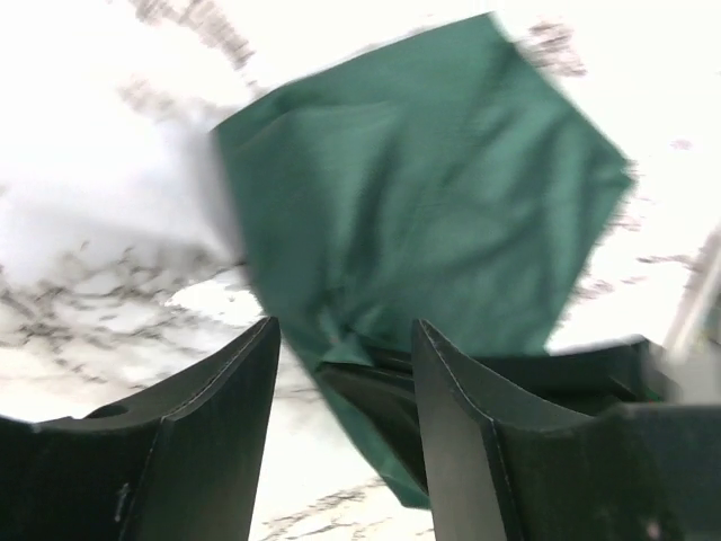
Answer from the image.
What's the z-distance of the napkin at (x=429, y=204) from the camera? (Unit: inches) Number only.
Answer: 8.8
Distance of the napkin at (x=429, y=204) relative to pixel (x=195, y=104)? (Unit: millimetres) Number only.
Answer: 118
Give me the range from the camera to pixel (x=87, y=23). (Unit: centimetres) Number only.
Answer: 12.9
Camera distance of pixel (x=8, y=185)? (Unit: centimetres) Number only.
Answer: 13.2
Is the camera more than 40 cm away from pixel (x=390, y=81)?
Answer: nope
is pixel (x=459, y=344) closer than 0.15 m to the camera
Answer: nope
